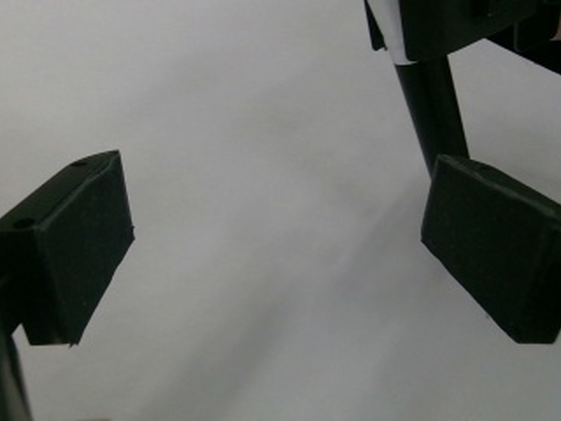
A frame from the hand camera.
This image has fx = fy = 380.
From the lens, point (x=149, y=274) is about 184 mm away.
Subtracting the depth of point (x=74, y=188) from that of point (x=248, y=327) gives 104 mm.
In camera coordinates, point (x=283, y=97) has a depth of 293 mm.
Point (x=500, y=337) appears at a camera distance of 209 mm.
